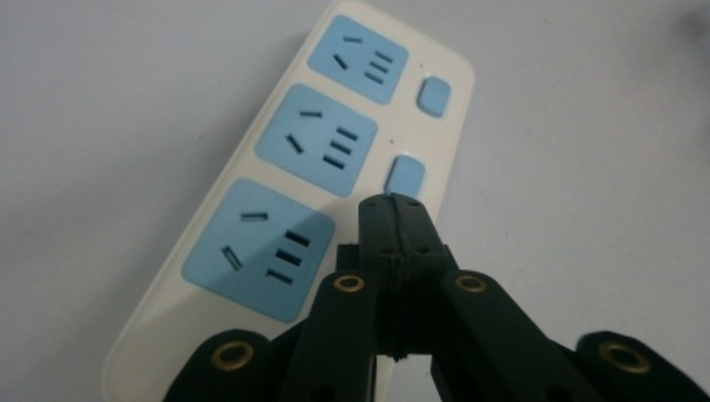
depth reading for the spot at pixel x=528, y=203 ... 18.1 centimetres.
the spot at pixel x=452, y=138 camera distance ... 14.4 centimetres.
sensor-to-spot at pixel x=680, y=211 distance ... 20.9 centimetres.
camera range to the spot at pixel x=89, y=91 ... 14.0 centimetres.
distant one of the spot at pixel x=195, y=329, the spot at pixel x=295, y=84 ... The spot at pixel x=295, y=84.
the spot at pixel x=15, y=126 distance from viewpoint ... 12.9 centimetres.
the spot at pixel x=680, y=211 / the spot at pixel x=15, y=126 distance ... 32.2 centimetres.
